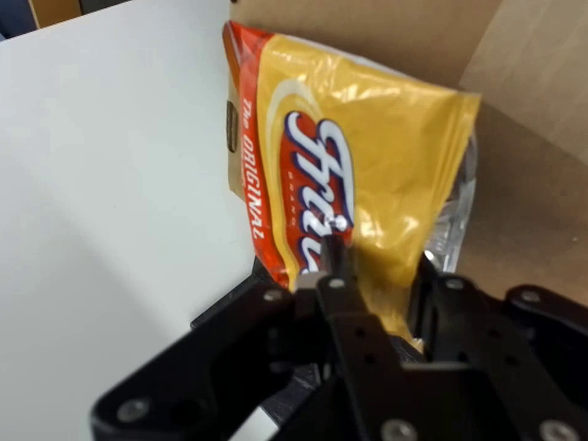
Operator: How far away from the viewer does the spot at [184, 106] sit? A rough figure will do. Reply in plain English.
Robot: Relative to the camera, the spot at [184, 106] sits at a depth of 76 cm.
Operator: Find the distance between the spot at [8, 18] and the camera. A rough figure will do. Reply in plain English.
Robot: Relative to the camera, the spot at [8, 18] sits at a depth of 298 cm.
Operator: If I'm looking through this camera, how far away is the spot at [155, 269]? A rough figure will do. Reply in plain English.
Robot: Measured from the camera, the spot at [155, 269] is 57 cm away.
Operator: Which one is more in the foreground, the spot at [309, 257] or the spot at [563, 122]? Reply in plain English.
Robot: Comparing the spot at [309, 257] with the spot at [563, 122], the nearer to the camera is the spot at [563, 122].
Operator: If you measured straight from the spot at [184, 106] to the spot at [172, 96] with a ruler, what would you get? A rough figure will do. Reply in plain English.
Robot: The distance of the spot at [184, 106] from the spot at [172, 96] is about 3 cm.
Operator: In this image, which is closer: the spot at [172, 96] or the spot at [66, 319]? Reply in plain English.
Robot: Of the spot at [172, 96] and the spot at [66, 319], the shallower in depth is the spot at [66, 319].
